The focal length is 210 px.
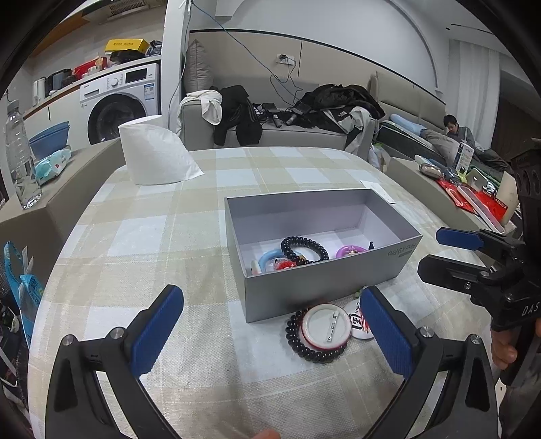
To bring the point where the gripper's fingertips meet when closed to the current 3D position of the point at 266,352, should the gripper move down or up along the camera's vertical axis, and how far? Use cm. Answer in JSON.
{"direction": "down", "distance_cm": 5.9}

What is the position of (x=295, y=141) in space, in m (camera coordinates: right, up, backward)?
(0.152, 0.541, -1.184)

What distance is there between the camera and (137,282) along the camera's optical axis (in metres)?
0.17

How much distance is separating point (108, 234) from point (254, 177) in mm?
265

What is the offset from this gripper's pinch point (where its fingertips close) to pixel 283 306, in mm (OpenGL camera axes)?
(11, -25, -26)

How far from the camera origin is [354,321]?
159mm

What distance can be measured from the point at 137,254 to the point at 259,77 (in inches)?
67.21

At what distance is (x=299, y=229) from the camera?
0.794 ft

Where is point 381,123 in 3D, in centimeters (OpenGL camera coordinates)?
(117.8, 114.2, -176.4)

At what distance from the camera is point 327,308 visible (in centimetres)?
16.1

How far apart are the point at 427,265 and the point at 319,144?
129.8 centimetres

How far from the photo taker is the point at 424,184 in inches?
14.73

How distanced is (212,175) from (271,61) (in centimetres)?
169.7

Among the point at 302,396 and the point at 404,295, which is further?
the point at 404,295

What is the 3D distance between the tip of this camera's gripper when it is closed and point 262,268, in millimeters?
61

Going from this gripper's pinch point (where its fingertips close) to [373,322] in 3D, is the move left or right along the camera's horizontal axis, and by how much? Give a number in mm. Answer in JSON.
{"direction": "right", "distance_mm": 52}

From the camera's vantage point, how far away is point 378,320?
0.08 meters

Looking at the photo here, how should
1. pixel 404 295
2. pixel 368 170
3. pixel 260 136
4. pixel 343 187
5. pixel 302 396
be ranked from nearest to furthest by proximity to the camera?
pixel 302 396
pixel 404 295
pixel 343 187
pixel 368 170
pixel 260 136

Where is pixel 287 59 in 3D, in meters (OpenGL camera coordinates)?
(0.152, 1.516, -1.373)

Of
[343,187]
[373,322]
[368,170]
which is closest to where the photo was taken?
[373,322]

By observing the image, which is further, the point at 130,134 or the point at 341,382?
the point at 130,134

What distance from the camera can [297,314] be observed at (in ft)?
0.54

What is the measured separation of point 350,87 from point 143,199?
160.3cm

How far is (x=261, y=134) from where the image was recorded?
43.95 inches

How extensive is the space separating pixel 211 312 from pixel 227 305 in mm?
16

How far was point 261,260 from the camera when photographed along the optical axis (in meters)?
0.20

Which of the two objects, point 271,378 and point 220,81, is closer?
point 271,378
